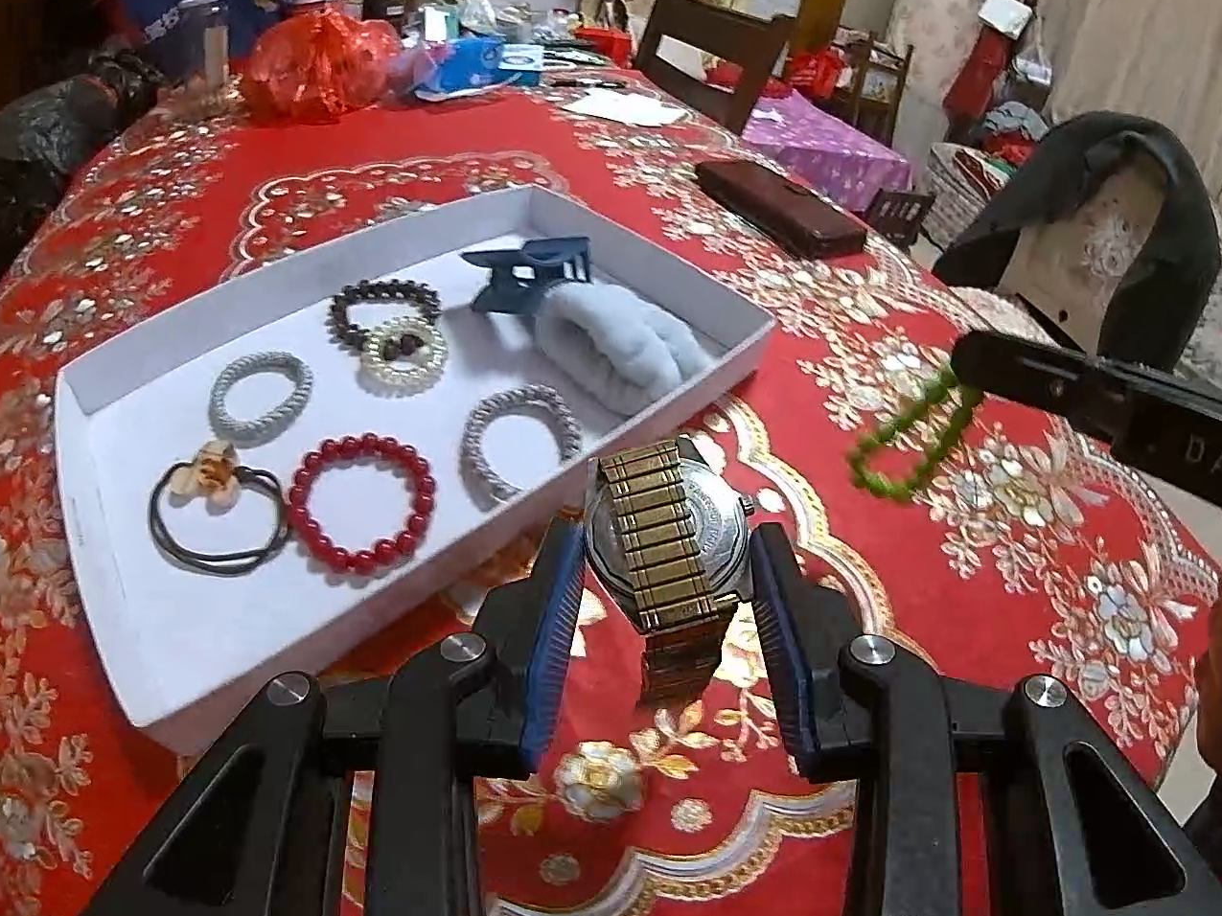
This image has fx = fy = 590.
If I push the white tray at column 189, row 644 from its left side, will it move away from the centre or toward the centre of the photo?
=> toward the centre
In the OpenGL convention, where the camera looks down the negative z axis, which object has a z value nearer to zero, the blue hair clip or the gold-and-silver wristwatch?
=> the gold-and-silver wristwatch
